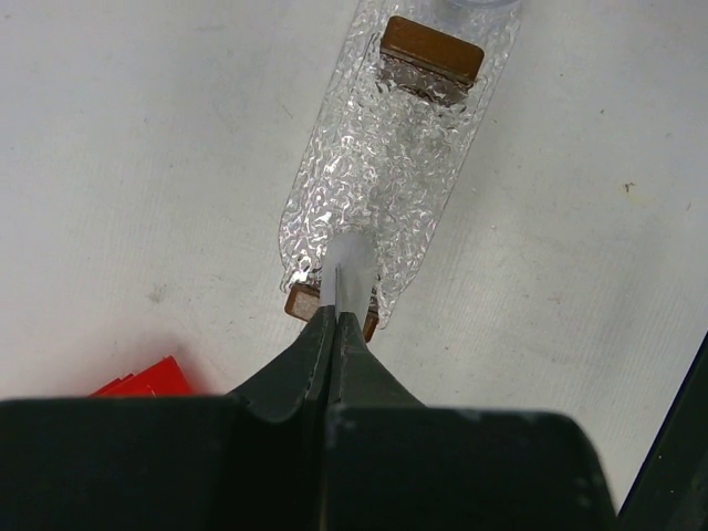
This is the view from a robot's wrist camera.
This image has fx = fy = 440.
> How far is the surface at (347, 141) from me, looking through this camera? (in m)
Estimated at 0.335 m.
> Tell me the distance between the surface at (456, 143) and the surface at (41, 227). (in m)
I'd say 0.347 m.
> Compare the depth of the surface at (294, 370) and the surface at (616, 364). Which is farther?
The surface at (616, 364) lies farther out.
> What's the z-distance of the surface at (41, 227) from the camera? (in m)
That's 0.361 m.
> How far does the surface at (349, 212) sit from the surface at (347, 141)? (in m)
approx 0.055 m
